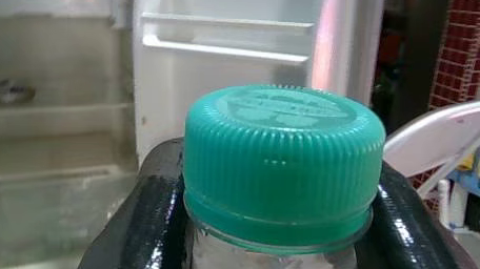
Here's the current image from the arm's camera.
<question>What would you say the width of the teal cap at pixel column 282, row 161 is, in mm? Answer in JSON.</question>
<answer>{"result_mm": 31}</answer>
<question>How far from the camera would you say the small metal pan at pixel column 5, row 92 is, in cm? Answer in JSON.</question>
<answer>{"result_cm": 96.0}</answer>
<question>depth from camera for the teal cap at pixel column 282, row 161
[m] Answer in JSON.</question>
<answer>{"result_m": 0.059}</answer>
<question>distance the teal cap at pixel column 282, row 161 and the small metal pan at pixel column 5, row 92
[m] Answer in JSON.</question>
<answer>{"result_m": 1.038}</answer>
